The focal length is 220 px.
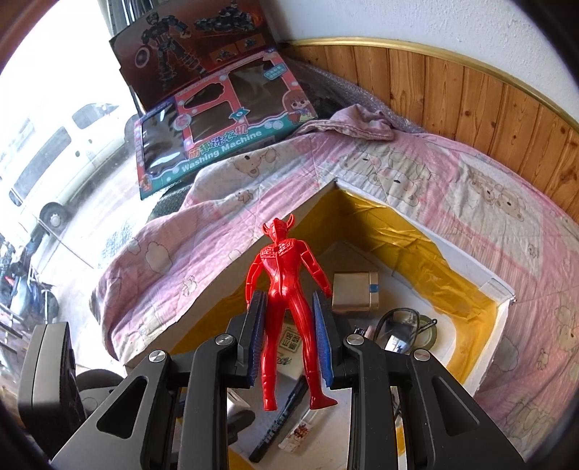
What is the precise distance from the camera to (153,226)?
1.219ft

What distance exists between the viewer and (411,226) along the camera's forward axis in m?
0.184

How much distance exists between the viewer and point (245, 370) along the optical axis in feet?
0.222

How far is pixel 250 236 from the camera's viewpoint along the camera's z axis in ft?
1.233

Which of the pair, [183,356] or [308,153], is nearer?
[183,356]

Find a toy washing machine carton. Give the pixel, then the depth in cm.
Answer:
(224, 130), 47.8 cm

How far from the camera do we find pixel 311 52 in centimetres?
46.9

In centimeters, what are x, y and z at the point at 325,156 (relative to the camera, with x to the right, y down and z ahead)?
(8.4, -18.0, 45.4)

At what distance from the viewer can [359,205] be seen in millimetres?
225

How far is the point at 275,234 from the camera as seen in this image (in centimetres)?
14.2

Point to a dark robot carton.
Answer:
(195, 47)

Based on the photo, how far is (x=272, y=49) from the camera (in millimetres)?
461

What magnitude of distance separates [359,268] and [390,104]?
45.0 centimetres

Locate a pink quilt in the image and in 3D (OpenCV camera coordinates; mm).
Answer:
(398,173), at (215, -127, 379)

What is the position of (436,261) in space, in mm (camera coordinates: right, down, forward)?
(147, 21, 182)

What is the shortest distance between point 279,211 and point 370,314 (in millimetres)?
238

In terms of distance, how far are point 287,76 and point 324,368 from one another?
0.604m

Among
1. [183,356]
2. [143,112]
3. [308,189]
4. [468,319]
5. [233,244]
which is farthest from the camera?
[143,112]

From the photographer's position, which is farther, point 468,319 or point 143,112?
point 143,112

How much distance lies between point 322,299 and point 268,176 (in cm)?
38.8
